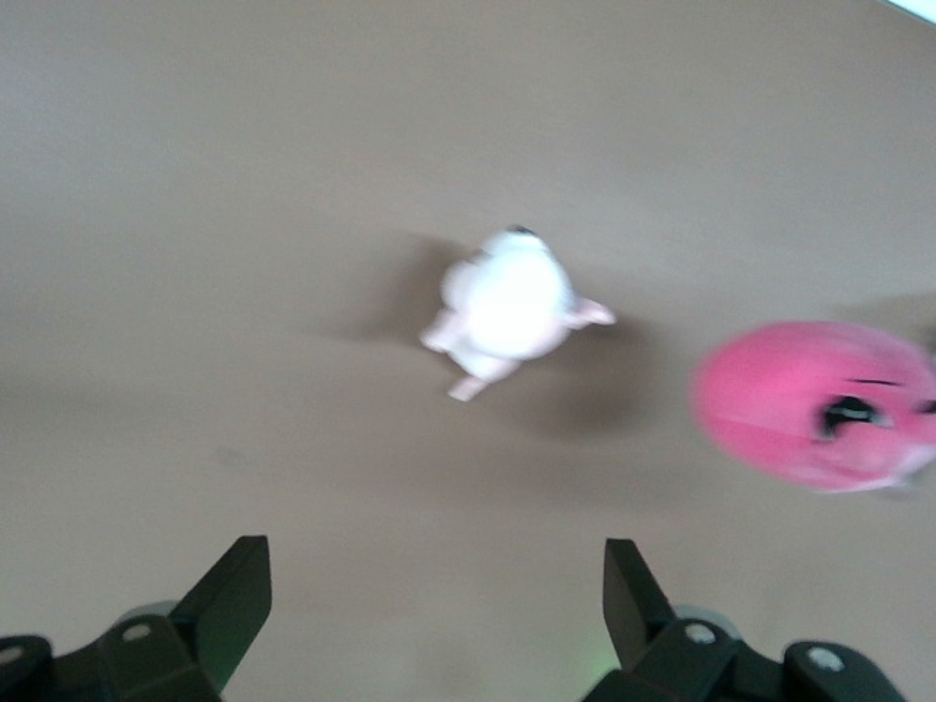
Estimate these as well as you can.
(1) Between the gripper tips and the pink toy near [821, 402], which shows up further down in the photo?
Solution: The gripper tips are further down in the photo.
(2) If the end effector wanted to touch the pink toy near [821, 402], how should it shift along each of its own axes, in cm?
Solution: Approximately 26.4 cm to the right, 0.7 cm up and 24.7 cm forward.
